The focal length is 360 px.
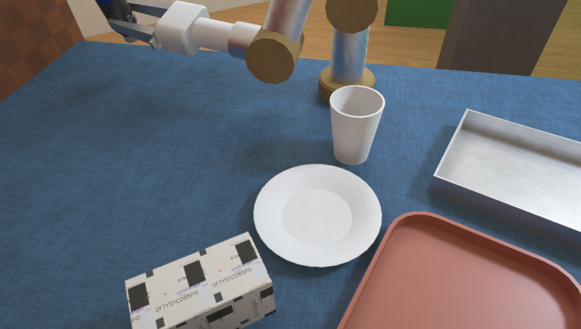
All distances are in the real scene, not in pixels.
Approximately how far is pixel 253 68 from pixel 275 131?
108 mm

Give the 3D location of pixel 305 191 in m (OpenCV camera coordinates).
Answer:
(0.021, 0.038, 0.509)

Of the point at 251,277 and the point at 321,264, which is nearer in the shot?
the point at 251,277

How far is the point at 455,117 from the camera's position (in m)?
0.62

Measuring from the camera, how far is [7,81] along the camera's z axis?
701 mm

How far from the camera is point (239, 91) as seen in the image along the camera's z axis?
0.69 m

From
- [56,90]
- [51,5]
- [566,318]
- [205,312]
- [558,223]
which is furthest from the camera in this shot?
[51,5]

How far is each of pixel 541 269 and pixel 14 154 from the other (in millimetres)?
760

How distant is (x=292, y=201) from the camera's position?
1.629 ft

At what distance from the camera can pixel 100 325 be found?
0.39m

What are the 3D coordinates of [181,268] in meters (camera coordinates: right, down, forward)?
(-0.106, 0.102, 0.358)

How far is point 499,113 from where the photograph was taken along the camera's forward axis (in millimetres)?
623

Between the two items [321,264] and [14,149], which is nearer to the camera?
[321,264]

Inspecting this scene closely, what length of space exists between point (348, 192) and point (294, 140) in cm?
14.1

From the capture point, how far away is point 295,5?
20.25 inches

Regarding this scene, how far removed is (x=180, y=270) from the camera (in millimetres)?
356

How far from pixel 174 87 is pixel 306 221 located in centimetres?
41.0
